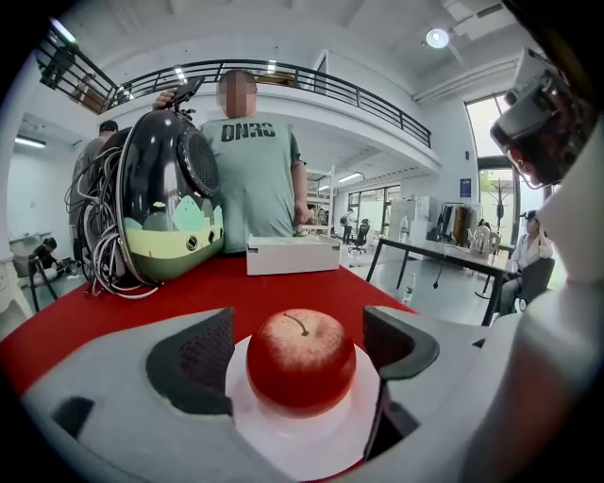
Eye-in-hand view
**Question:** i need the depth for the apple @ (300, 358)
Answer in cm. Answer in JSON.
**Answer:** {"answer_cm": 6.0}

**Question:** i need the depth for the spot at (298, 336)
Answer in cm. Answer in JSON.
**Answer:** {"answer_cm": 7.2}

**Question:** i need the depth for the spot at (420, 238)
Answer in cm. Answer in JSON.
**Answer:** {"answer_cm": 309.4}

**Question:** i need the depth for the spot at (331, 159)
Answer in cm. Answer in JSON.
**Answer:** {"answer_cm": 355.1}

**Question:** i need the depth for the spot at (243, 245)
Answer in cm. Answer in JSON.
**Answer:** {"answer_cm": 46.7}

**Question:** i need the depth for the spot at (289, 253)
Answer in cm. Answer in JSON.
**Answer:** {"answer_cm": 35.2}

